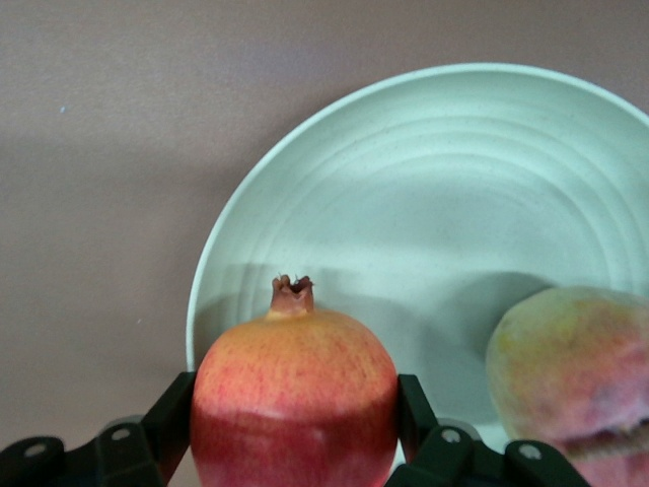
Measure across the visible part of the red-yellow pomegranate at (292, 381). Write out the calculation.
Actual size ≈ 6.5 cm
Edges: (196, 381), (397, 381)
Apparent size = 397 - 196 = 201 px
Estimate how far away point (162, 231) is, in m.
0.172
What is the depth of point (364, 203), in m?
0.167
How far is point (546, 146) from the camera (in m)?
0.161
